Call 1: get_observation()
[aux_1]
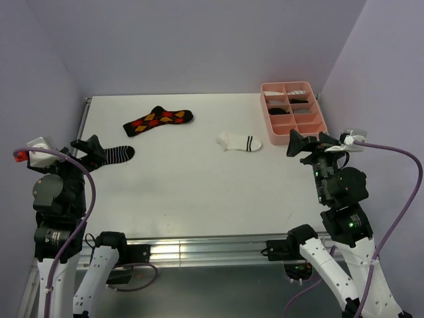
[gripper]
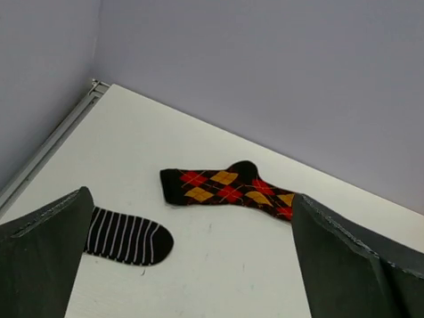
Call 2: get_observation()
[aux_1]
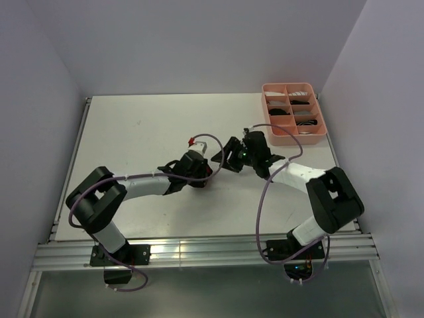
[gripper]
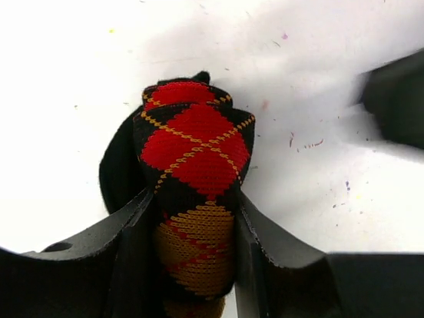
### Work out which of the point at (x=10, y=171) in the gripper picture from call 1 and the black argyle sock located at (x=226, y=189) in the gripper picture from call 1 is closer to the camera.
Out of the point at (x=10, y=171) in the gripper picture from call 1 and the black argyle sock located at (x=226, y=189) in the gripper picture from call 1, closest to the camera is the point at (x=10, y=171) in the gripper picture from call 1.

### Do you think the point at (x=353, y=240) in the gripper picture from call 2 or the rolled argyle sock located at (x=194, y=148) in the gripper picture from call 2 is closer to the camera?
Looking at the point at (x=353, y=240) in the gripper picture from call 2 and the rolled argyle sock located at (x=194, y=148) in the gripper picture from call 2, the camera sits closer to the rolled argyle sock located at (x=194, y=148) in the gripper picture from call 2.

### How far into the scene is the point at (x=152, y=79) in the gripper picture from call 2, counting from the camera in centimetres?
The point at (x=152, y=79) in the gripper picture from call 2 has a depth from the camera of 16.1 centimetres.

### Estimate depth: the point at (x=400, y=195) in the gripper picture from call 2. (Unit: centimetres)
The depth at the point at (x=400, y=195) in the gripper picture from call 2 is 20.9 centimetres.

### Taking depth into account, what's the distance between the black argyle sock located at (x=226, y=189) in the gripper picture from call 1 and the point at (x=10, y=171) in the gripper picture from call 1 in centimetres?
The direct distance between the black argyle sock located at (x=226, y=189) in the gripper picture from call 1 and the point at (x=10, y=171) in the gripper picture from call 1 works out to 37.2 centimetres.

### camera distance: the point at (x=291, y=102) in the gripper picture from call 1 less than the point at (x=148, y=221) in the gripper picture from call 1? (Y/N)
N

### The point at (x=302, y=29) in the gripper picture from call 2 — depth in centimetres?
The z-distance from the camera to the point at (x=302, y=29) in the gripper picture from call 2 is 17.7 centimetres.

